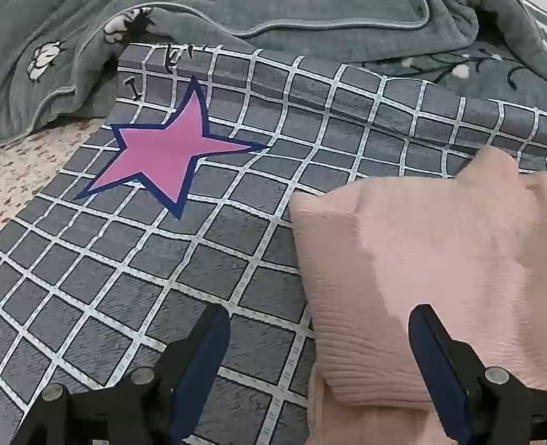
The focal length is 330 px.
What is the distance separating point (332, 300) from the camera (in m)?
0.17

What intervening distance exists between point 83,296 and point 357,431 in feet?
0.59

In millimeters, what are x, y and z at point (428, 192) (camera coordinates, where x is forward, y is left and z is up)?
(243, -122, 24)

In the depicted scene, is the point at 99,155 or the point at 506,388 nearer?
the point at 506,388

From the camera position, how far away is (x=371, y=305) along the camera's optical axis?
0.17 metres

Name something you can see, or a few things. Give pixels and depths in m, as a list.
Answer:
- grid blanket [118,291]: 0.193 m

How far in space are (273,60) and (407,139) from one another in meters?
0.15

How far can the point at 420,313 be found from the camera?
99mm

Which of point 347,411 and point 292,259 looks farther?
point 292,259

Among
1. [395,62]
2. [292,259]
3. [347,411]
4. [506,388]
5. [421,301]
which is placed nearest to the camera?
[506,388]

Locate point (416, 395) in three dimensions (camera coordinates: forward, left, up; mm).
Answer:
(122, -60, -76)

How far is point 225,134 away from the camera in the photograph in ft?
1.09

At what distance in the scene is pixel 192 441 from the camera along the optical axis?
126 millimetres

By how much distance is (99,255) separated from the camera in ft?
0.71

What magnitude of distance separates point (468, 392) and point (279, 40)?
35.7cm

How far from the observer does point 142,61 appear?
0.33m

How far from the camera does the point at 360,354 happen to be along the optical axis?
14.4 cm

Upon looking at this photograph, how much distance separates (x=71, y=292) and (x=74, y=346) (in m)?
0.04
